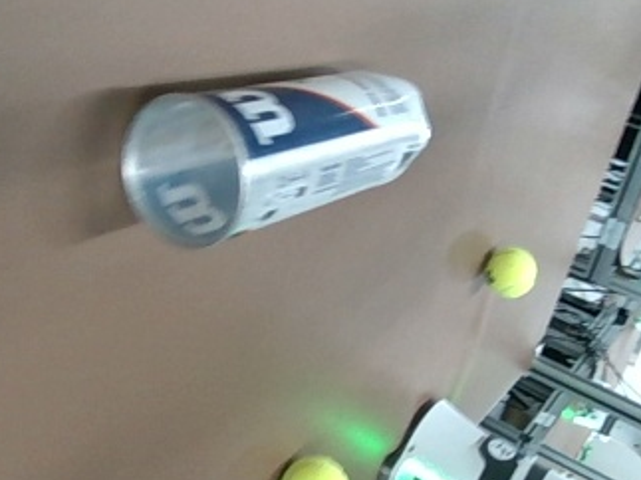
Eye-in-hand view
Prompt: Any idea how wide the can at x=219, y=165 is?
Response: 7.3 centimetres.

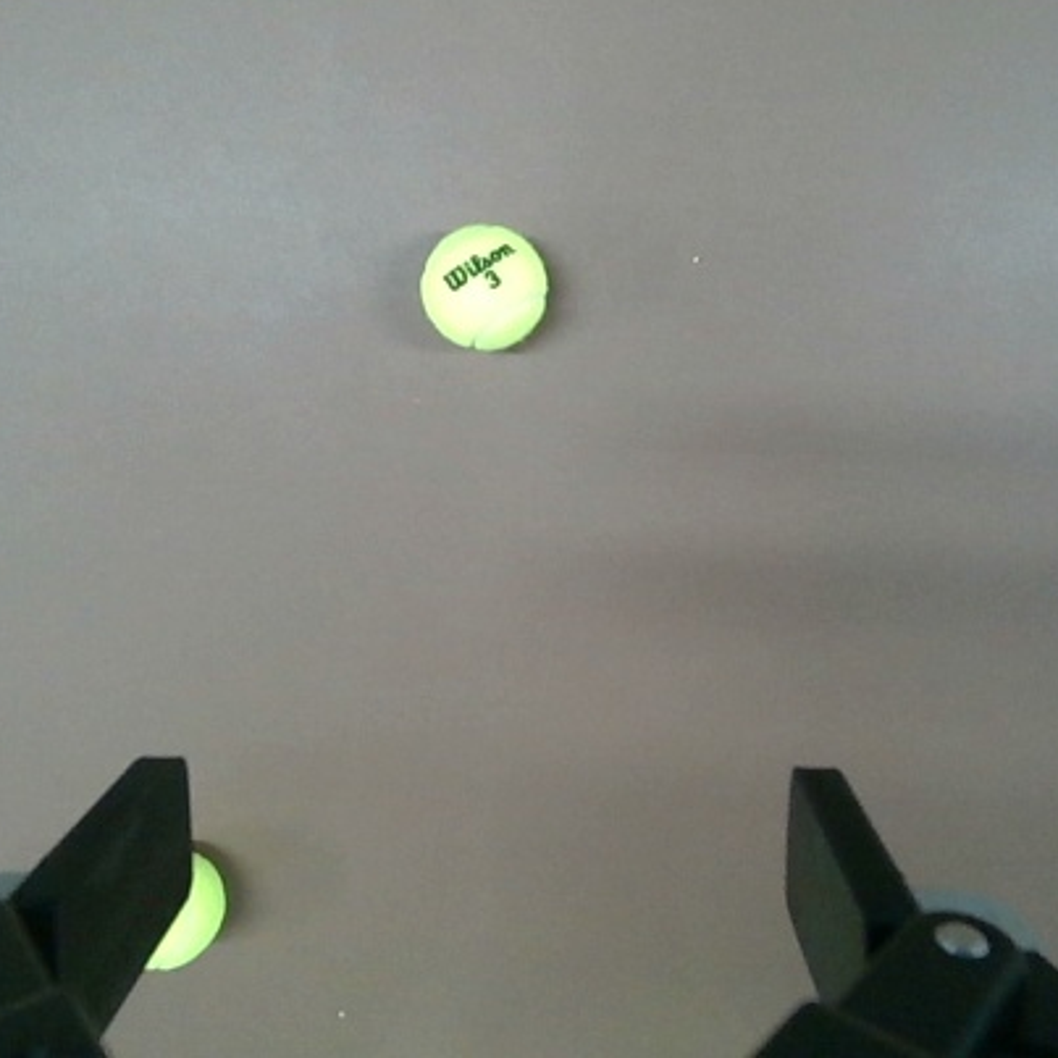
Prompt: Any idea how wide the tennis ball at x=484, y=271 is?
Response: 6.8 centimetres.

